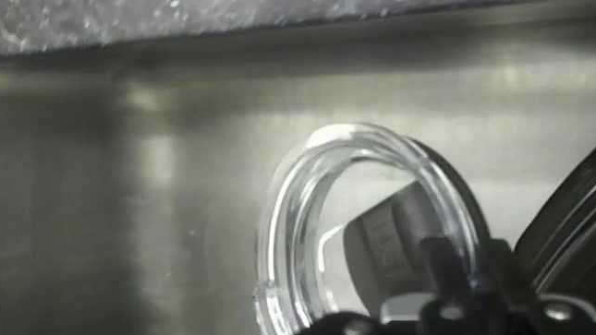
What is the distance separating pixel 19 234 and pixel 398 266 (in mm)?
296

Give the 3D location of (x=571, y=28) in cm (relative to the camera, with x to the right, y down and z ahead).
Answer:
(13.2, -6.7, 32.2)

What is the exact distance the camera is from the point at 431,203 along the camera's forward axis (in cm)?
18.5

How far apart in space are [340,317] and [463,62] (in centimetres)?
25.5

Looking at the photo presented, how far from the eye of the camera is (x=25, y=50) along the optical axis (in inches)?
13.19

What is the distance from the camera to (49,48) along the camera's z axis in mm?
326

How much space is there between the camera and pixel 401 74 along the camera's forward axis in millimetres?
366

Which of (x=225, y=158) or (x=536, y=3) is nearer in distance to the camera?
(x=536, y=3)

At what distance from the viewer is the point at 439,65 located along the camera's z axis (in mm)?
355

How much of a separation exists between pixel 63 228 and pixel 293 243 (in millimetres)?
261

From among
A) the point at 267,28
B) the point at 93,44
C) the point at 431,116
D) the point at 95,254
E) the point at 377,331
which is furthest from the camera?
the point at 95,254

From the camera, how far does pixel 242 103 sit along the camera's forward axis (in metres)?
0.424

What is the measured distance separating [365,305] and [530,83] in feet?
0.599

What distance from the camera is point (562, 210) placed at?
32.8 cm

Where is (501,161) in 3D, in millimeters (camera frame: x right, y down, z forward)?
(106, -3, 346)

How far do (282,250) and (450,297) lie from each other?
101mm

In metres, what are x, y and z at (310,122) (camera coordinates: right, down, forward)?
(0.008, -0.026, 0.401)

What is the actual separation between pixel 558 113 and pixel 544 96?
0.035 feet

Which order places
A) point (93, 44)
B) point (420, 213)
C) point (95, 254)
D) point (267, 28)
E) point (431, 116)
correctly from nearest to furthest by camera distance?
point (420, 213) → point (267, 28) → point (93, 44) → point (431, 116) → point (95, 254)

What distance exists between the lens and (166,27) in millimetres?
285

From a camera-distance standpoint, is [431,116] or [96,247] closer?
[431,116]

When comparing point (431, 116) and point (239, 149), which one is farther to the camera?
point (239, 149)

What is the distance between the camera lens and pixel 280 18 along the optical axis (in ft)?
0.838
